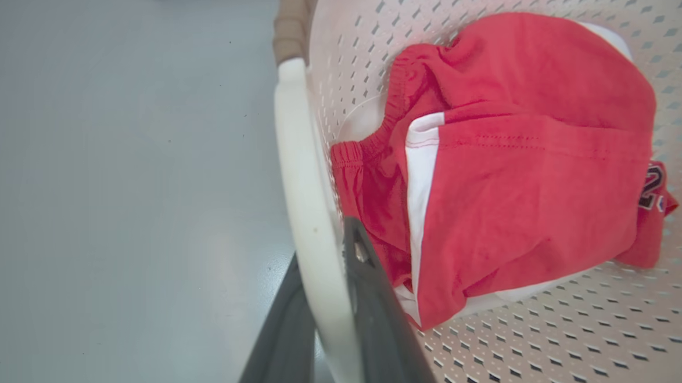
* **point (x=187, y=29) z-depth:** 401 mm
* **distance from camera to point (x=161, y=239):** 333 mm
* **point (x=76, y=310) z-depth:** 339 mm
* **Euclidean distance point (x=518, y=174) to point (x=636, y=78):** 108 mm
